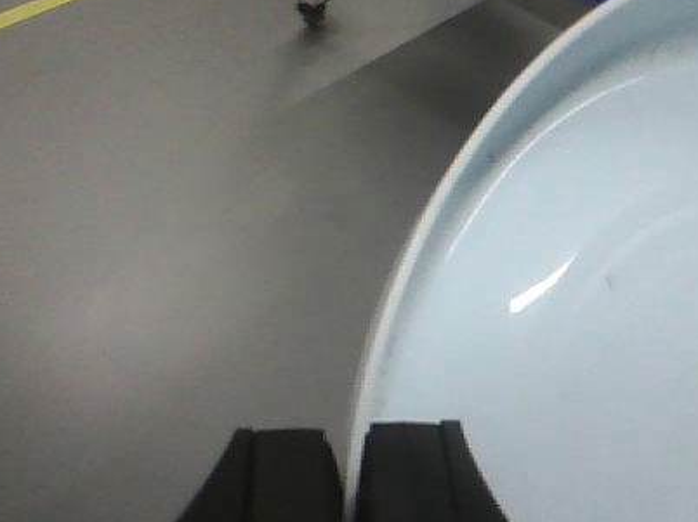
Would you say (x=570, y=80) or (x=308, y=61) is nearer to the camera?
(x=570, y=80)

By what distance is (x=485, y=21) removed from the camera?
2385 millimetres

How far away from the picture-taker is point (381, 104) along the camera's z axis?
2.084m

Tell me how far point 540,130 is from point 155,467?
3.831ft

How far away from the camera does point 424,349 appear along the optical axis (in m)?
0.148

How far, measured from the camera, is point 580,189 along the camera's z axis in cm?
16.0

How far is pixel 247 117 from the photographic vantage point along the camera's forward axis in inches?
79.02

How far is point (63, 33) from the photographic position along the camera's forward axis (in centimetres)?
215.6

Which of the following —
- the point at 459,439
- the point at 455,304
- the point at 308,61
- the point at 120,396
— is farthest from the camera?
the point at 308,61

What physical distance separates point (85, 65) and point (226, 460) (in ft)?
6.968

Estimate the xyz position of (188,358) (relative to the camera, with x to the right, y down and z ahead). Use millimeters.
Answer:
(-255, 156, 1363)

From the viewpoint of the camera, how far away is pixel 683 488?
0.166 m

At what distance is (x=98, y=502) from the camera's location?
3.907 feet

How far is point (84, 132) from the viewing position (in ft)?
6.132

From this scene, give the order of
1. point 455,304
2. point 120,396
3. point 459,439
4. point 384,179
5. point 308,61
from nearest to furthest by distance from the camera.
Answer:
point 459,439 < point 455,304 < point 120,396 < point 384,179 < point 308,61

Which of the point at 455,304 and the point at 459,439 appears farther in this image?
the point at 455,304

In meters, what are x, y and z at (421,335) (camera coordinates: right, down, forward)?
(0.013, 0.013, 0.147)

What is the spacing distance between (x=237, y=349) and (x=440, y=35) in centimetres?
127.4

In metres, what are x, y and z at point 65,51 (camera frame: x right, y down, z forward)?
(-0.695, -0.515, 2.108)

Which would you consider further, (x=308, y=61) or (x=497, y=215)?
(x=308, y=61)

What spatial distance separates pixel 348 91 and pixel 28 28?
816 mm

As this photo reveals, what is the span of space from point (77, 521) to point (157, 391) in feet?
0.750

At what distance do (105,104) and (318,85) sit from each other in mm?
512
